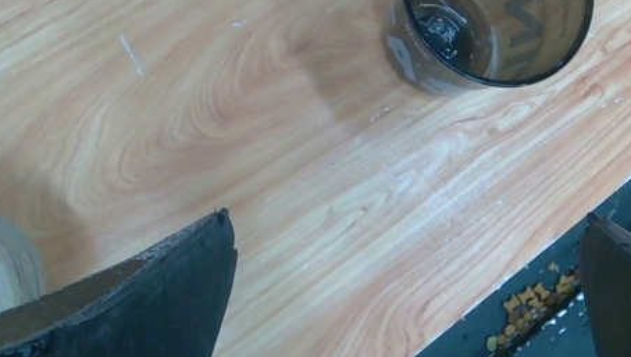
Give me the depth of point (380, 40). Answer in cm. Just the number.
33.1
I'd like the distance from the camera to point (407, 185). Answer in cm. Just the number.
32.8
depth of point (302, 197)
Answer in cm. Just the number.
32.1
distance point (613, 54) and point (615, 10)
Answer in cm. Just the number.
2.9
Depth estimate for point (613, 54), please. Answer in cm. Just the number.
34.8
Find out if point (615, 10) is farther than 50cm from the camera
No.
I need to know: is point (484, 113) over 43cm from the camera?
No.
